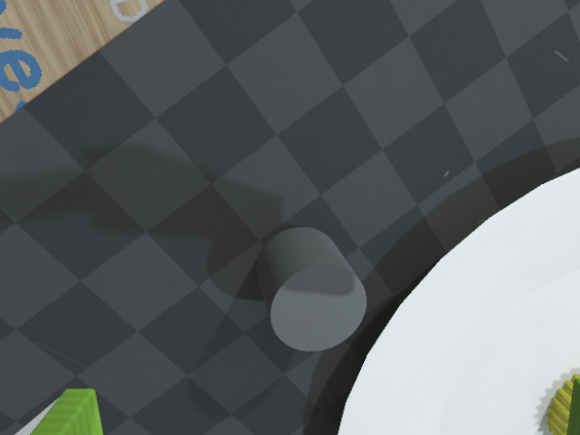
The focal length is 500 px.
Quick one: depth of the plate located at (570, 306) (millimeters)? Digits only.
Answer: 215
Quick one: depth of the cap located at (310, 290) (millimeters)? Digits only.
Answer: 154
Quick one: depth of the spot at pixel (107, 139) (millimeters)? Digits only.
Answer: 155
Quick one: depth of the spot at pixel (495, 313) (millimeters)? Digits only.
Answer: 205
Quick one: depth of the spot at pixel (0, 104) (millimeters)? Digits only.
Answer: 146
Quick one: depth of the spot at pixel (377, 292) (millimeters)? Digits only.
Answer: 196
